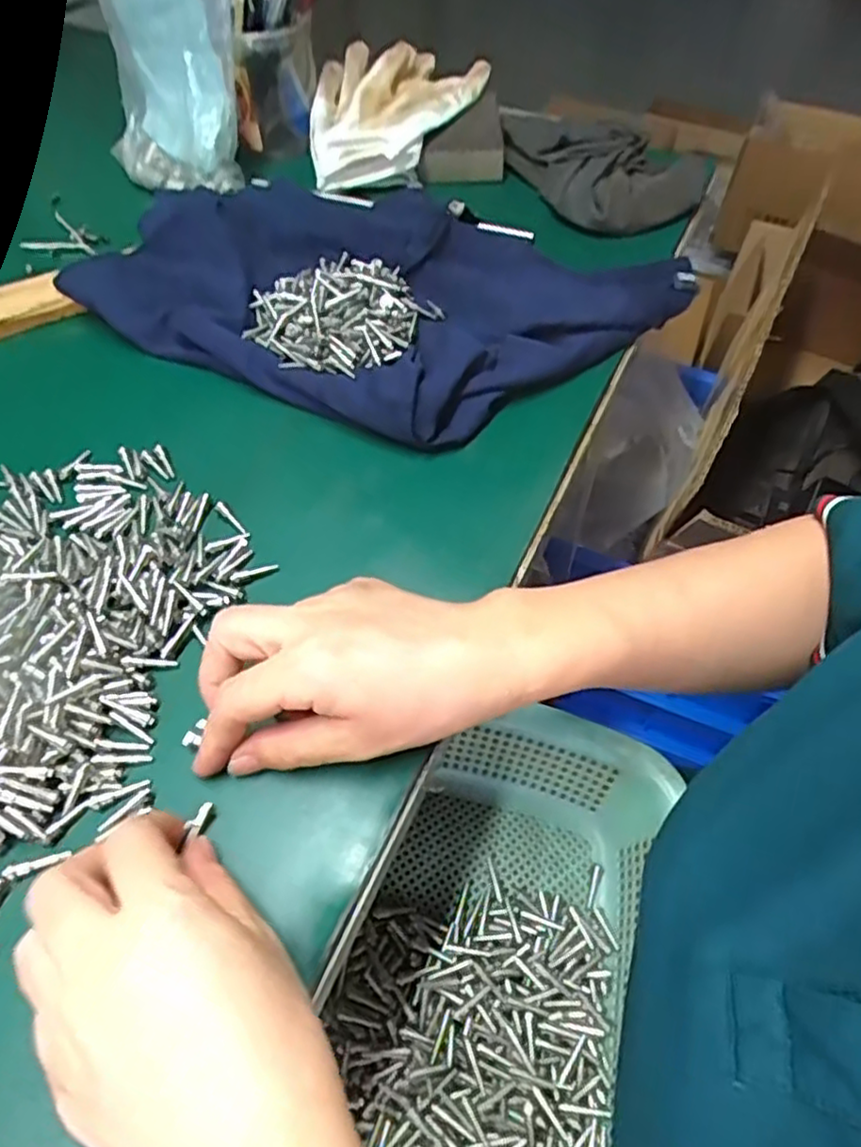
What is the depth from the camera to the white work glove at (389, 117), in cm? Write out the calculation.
Edge pixels: (315, 93), (482, 93)
Actual size across the view ≈ 14.0 cm
Apparent size = 482 - 315 = 167 px
Focal length ≈ 690 px
Depth = focal length * actual size / apparent size = 690 * 14.0 / 167 = 57.8 cm
